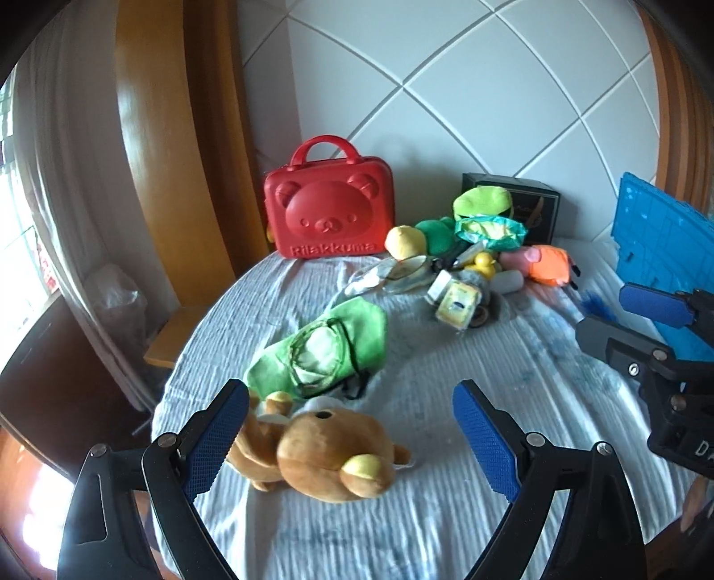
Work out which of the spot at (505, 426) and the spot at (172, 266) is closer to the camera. The spot at (505, 426)
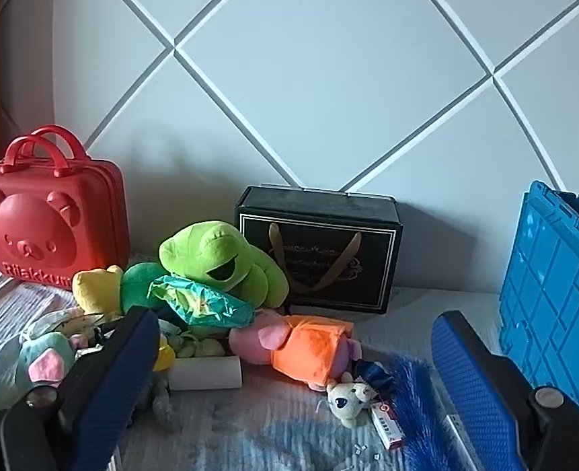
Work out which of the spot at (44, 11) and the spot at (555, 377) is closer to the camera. The spot at (555, 377)
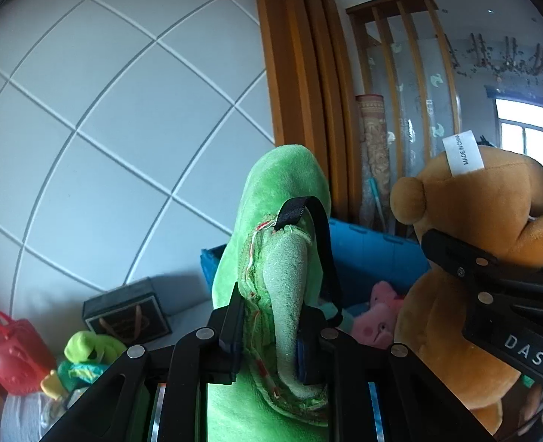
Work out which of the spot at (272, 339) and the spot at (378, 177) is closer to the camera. The spot at (272, 339)
